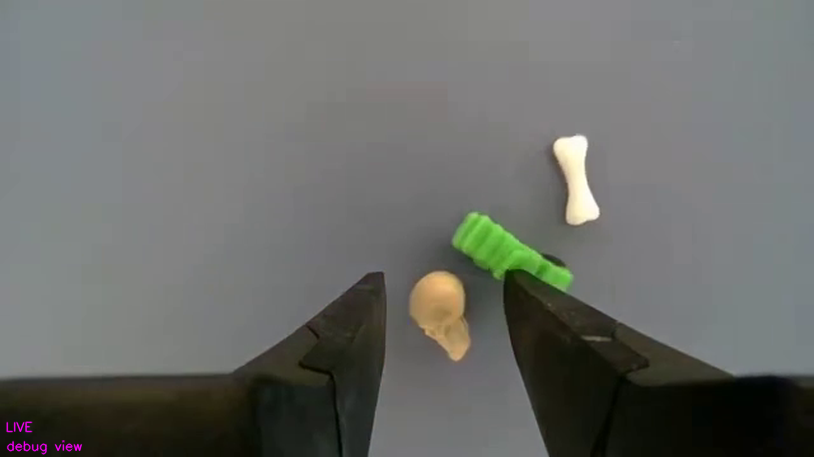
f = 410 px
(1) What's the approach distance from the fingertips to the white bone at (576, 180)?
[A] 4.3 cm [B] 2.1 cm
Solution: B
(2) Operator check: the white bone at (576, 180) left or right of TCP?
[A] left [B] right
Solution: B
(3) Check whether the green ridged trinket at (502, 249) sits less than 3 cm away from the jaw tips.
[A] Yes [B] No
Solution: A
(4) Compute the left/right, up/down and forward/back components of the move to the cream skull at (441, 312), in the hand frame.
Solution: left by 0.1 cm, down by 0.5 cm, back by 0.0 cm
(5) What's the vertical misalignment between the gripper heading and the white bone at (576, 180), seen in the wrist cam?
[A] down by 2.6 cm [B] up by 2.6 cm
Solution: B
